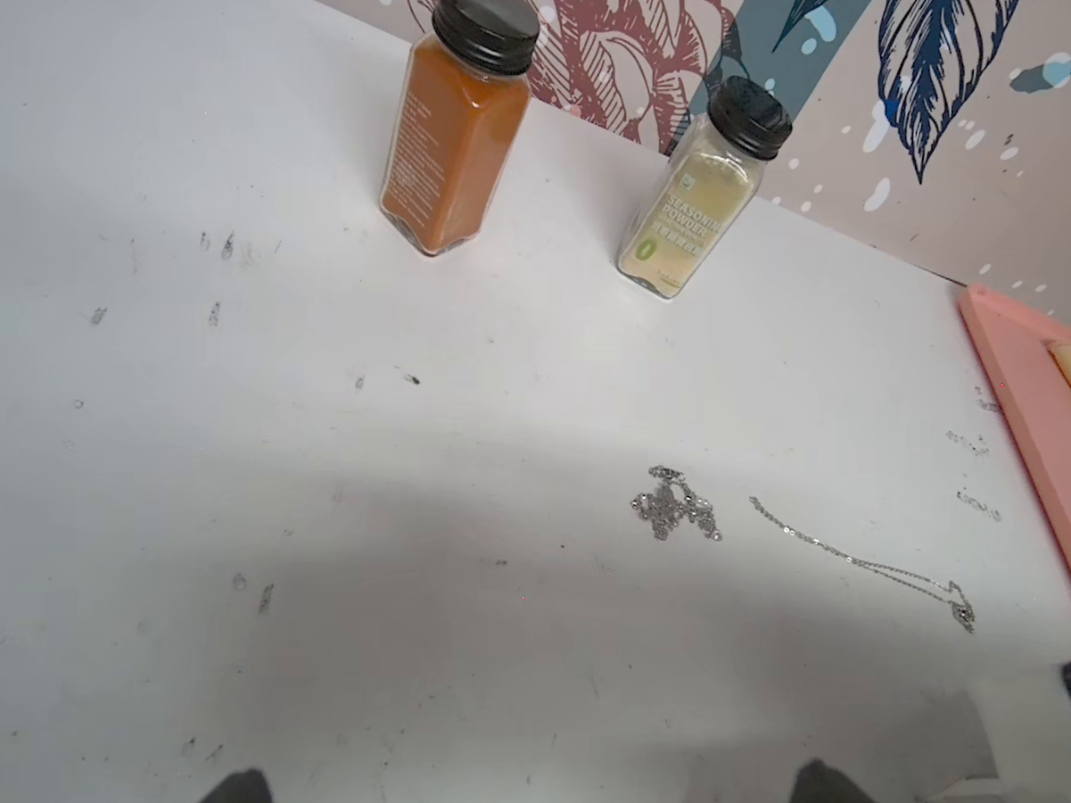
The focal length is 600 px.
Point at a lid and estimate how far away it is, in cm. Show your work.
Position in the image: (482, 17)
Edge pixels: (436, 6), (536, 40)
Size in pixels = √((536 − 436)² + (40 − 6)²) = 106 px
Real size ≈ 4.1 cm
Depth = focal length × real size ÷ size in pixels = 600 × 4.1 ÷ 106 = 23.2 cm
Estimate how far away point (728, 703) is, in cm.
25.7
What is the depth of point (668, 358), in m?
0.350
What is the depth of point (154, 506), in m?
0.207
